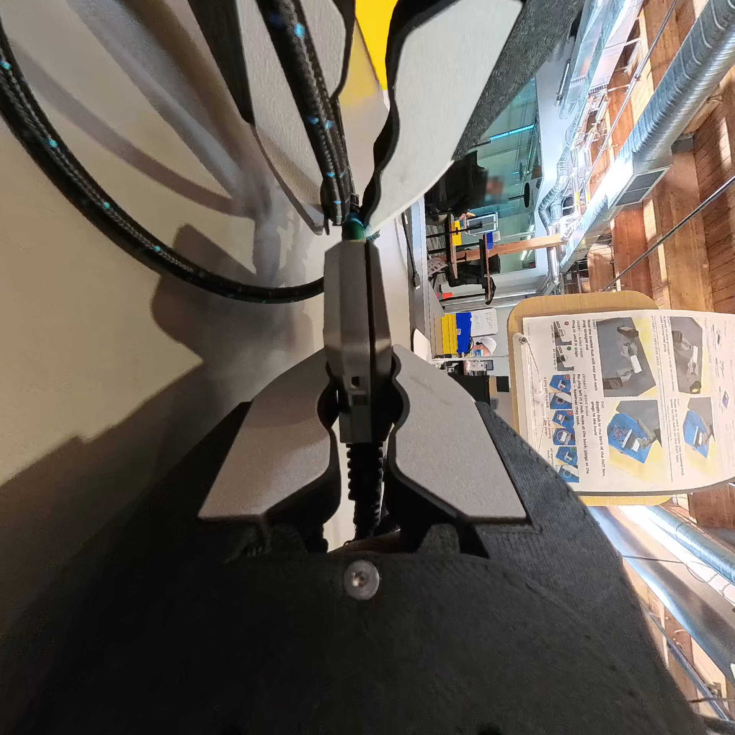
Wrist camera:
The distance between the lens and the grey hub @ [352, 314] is 8.3 cm.
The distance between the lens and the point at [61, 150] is 7.4 cm.
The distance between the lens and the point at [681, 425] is 48.4 cm.
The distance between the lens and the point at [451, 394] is 9.7 cm.
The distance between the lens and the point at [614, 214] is 422.1 cm.
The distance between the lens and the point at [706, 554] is 263.7 cm.
